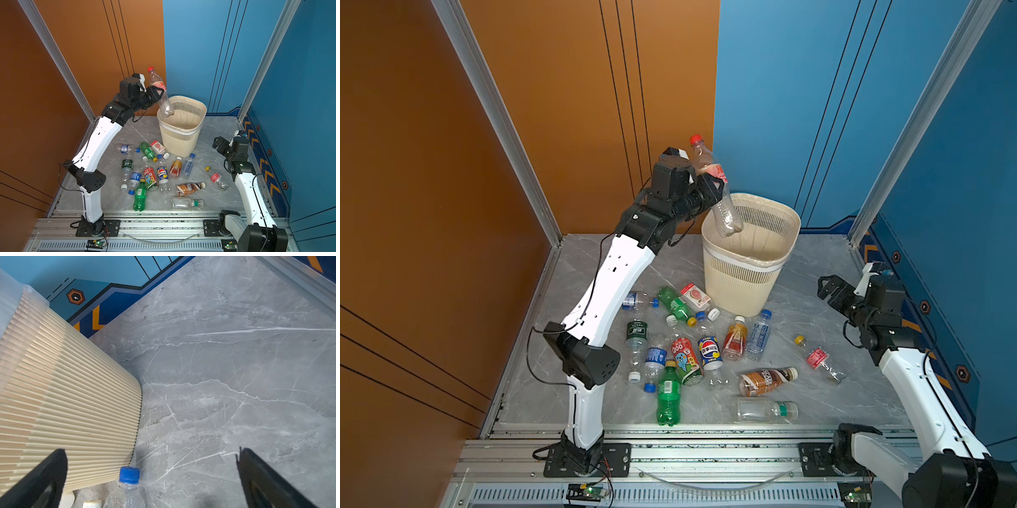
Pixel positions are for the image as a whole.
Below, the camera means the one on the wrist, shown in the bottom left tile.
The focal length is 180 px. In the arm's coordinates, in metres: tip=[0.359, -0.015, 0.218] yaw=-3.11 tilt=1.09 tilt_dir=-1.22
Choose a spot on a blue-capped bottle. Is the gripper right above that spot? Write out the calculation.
Blue-capped bottle: pixel (128, 476)
Going straight down, the gripper lands at: (224, 463)
Gap right in the picture ≈ -0.138 m
Gap up in the picture ≈ -0.014 m
Picture right, in the arm's axes = (cos(yaw), sin(yaw)) = (cos(-3.11), sin(-3.11)) = (-1.000, -0.032)
Picture up, in the arm's axes = (-sin(yaw), cos(yaw)) = (0.032, -1.000)
Move = gap right · picture right + gap up · picture up = -0.138 · (-1.000, -0.032) + (-0.014) · (0.032, -1.000) = (0.138, 0.018) m
Target = tip + move = (0.359, -0.015) + (0.138, 0.018) = (0.497, 0.003) m
Distance to move = √(0.138² + 0.018²) = 0.139 m
Lined up (within 0.02 m)? 0.139 ≥ 0.02, so no
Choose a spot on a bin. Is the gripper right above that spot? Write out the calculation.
Bin: pixel (59, 395)
Going straight down, the gripper lands at: (224, 463)
Gap right in the picture ≈ -0.134 m
Gap up in the picture ≈ 0.063 m
Picture right, in the arm's axes = (cos(yaw), sin(yaw)) = (cos(-3.11), sin(-3.11)) = (-1.000, -0.032)
Picture up, in the arm's axes = (-sin(yaw), cos(yaw)) = (0.032, -1.000)
Move = gap right · picture right + gap up · picture up = -0.134 · (-1.000, -0.032) + 0.063 · (0.032, -1.000) = (0.136, -0.059) m
Target = tip + move = (0.359, -0.015) + (0.136, -0.059) = (0.495, -0.074) m
Distance to move = √(0.136² + (-0.059)²) = 0.148 m
Lined up (within 0.02 m)? 0.148 ≥ 0.02, so no
